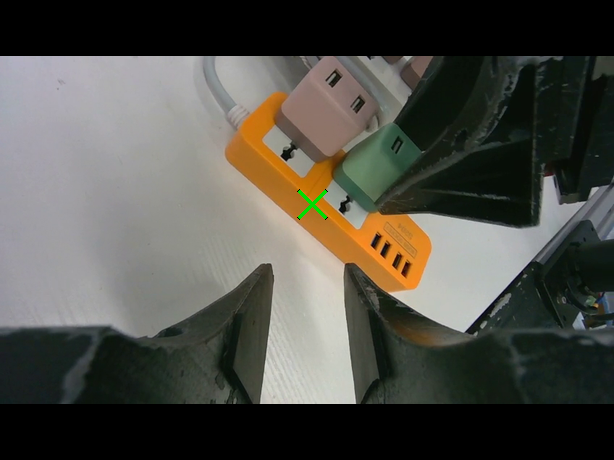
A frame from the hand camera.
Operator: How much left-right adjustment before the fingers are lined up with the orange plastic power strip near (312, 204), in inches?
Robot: right: 0.1 inches
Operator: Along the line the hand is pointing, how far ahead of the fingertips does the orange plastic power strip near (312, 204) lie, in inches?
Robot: 2.0 inches
